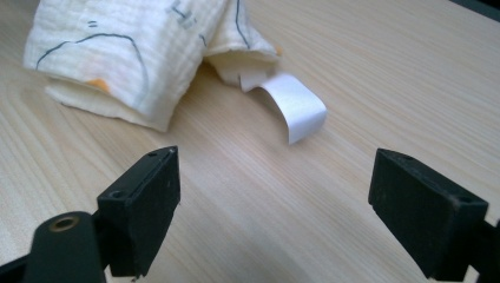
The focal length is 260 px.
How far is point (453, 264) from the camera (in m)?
0.061
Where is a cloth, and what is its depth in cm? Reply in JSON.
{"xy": [118, 53], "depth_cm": 15.5}
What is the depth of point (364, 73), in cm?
24.2
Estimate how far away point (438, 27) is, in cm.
32.6
